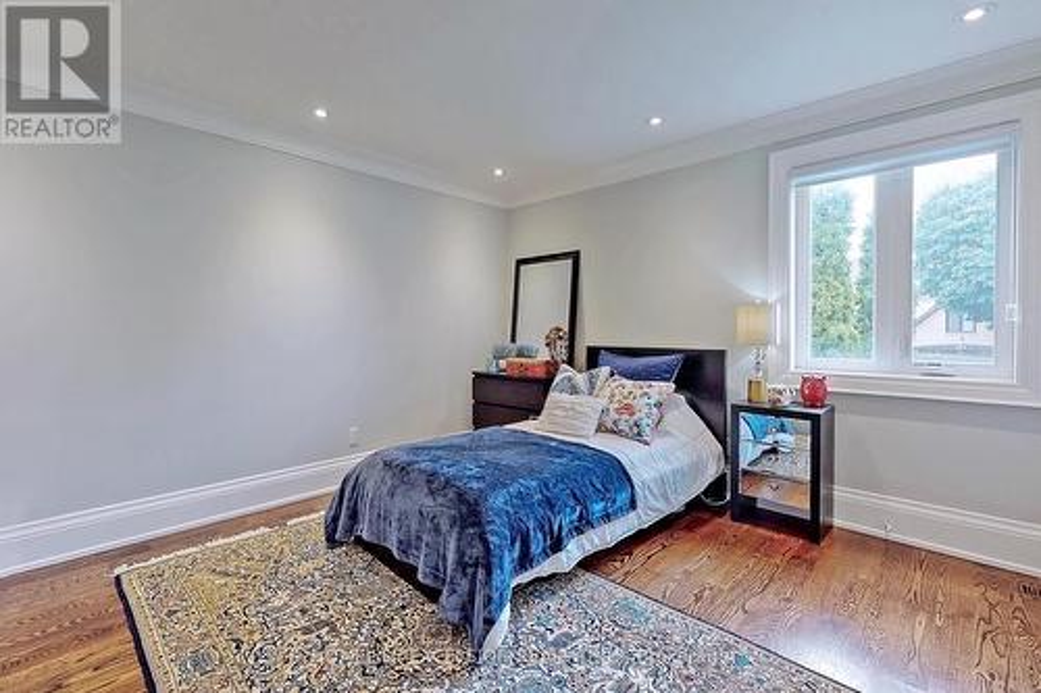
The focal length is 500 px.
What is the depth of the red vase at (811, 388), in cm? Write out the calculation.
Opposite edges: (813, 374), (813, 408)
Real span ≈ 20.8 cm
Apparent span = 408 − 374 = 34 px
Depth = focal length × real span ÷ apparent span = 500 × 20.8 ÷ 34 = 305.9 cm
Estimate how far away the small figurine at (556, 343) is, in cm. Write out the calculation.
Opposite edges: (555, 325), (557, 365)
Real span ≈ 36.4 cm
Apparent span = √((557 − 555)² + (365 − 325)²) = 40 px
Depth = focal length × real span ÷ apparent span = 500 × 36.4 ÷ 40 = 455.0 cm
